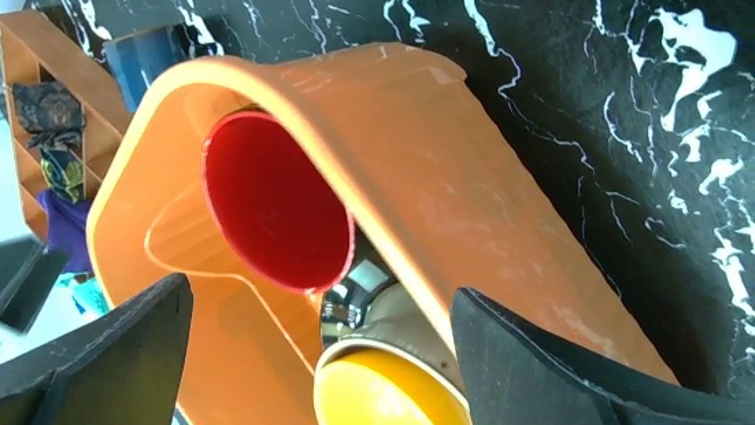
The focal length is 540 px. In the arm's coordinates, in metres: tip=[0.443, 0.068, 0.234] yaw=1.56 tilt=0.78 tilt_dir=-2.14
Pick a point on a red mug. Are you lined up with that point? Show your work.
Red mug: at (276, 202)
Going straight down, the gripper lands at: (573, 118)
Error right in the picture ~ -0.135 m
Error up in the picture ~ -0.054 m
Picture right, in the arm's axes = (cos(yaw), sin(yaw)) = (cos(1.56), sin(1.56)) = (0.011, 1.000)
Picture up, in the arm's axes = (-sin(yaw), cos(yaw)) = (-1.000, 0.011)
Move = error right * picture right + error up * picture up = -0.135 * (0.011, 1.000) + (-0.054) * (-1.000, 0.011) = (0.053, -0.136) m
New position = tip + move = (0.443, 0.068) + (0.053, -0.136) = (0.496, -0.068) m
Distance to move = sqrt(0.053**2 + (-0.136)**2) = 0.146 m
Lined up (within 0.02 m)? 0.146 >= 0.02, so no
